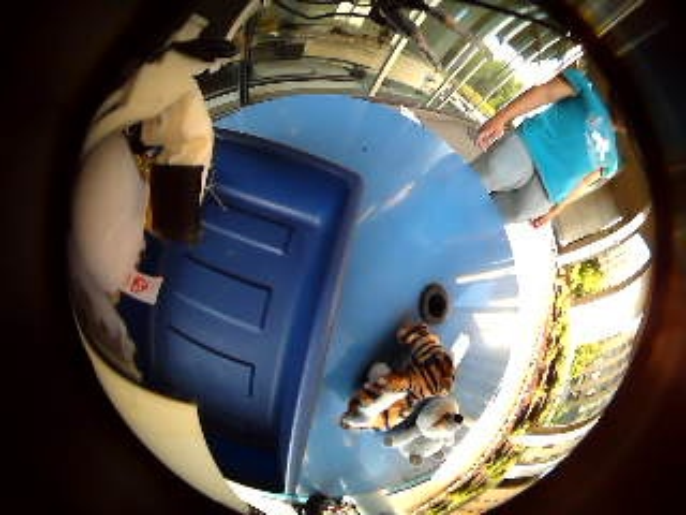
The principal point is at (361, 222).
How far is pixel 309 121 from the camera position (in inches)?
10.87

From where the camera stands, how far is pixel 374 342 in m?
0.202

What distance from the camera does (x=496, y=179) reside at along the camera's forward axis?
53.3 centimetres

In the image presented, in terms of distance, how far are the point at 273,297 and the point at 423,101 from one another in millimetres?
2989

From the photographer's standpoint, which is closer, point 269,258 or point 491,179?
point 269,258

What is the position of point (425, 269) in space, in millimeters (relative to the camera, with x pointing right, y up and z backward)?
(121, -56, -273)

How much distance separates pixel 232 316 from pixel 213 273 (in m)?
0.057

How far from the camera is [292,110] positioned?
270mm

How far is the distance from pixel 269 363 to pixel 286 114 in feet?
1.369

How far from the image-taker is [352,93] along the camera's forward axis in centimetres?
124.4

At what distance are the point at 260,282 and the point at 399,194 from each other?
27.4cm

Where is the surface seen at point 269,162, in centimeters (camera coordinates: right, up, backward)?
(-8.7, 7.4, -13.7)

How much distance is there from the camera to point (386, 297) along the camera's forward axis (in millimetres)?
231

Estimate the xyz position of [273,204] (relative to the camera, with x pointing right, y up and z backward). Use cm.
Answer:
(-11.5, 4.5, -20.3)

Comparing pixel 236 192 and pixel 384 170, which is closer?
pixel 236 192

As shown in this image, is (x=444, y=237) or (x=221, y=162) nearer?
(x=221, y=162)

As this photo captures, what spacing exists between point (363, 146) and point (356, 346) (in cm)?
35.2

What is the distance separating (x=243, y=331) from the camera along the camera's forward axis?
146 millimetres

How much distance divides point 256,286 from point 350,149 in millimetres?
282

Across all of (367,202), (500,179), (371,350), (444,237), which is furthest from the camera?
(500,179)

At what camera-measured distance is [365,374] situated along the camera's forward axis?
18.2 centimetres

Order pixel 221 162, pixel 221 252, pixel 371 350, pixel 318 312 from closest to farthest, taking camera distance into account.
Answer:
pixel 318 312, pixel 221 162, pixel 221 252, pixel 371 350

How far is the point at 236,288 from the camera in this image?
159mm
